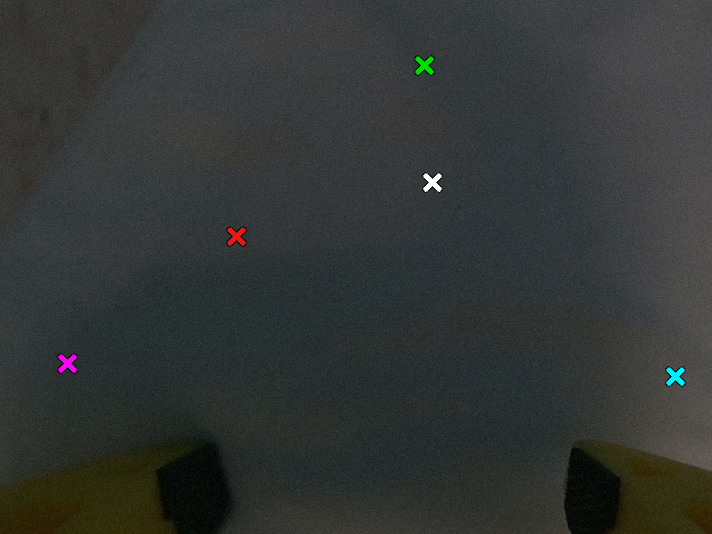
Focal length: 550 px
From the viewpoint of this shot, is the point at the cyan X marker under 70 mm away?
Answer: no
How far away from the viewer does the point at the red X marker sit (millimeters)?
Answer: 91
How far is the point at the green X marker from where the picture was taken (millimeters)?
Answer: 94
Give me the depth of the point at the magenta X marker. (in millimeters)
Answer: 89
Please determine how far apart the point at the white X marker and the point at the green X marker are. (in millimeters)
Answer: 20
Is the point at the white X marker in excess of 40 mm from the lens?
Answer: yes
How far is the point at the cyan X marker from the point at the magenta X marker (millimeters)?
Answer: 110
